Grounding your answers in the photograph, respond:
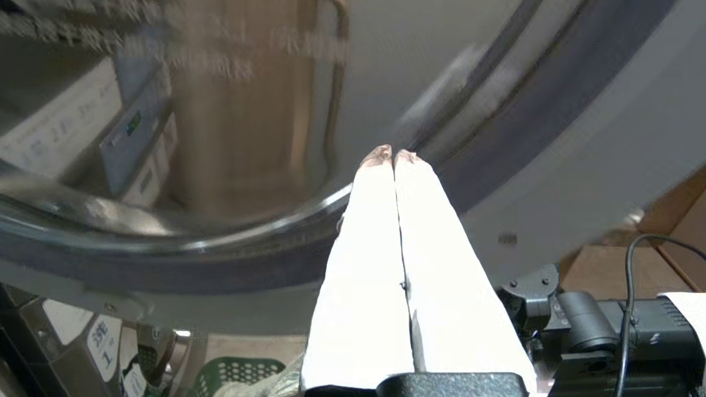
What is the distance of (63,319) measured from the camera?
681 millimetres

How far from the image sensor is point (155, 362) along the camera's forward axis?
111.7 centimetres

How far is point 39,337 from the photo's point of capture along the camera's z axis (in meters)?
0.62

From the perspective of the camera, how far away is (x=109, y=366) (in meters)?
0.85

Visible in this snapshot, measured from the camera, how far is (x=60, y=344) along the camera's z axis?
26.54 inches

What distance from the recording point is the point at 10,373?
61.5 centimetres

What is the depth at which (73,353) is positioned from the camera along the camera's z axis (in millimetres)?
714
